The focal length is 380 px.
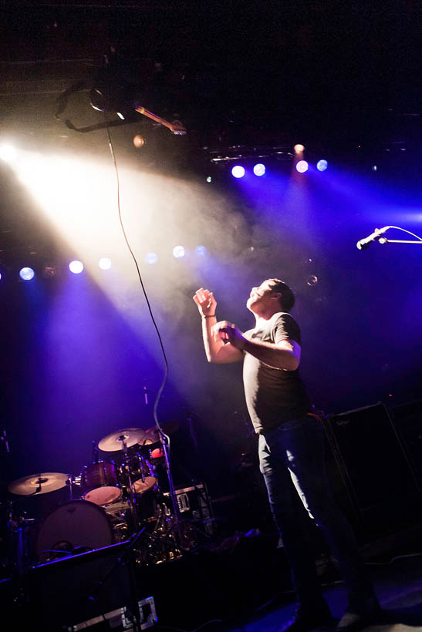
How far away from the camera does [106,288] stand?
6676mm

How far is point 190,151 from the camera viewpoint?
5.13 meters

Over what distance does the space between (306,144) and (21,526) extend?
19.7 ft

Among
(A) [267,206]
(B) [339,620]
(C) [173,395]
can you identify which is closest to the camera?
(B) [339,620]

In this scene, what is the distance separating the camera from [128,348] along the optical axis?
7555mm

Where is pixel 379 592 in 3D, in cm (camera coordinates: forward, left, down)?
(275, -121, 199)

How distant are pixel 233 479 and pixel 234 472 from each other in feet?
2.84

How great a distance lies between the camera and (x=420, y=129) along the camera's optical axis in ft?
19.0

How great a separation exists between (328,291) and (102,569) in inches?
253

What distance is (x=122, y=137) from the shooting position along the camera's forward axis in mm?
4613

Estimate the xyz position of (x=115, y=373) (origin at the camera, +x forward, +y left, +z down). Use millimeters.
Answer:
(7465, 1867, 1122)

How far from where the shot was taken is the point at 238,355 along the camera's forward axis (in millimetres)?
3170

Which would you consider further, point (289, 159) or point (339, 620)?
point (289, 159)

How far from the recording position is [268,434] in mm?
2574

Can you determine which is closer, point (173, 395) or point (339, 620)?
point (339, 620)

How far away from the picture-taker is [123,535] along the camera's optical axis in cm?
525

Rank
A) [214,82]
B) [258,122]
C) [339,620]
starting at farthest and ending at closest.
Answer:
1. [258,122]
2. [214,82]
3. [339,620]

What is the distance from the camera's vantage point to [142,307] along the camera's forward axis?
7.23 meters

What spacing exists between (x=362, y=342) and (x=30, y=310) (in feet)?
21.0

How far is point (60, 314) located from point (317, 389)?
5153mm

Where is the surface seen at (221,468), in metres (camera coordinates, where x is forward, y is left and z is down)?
(7.14, -0.20, 2.86)

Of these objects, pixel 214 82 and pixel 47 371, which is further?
pixel 47 371

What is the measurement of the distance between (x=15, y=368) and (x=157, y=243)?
3438 millimetres
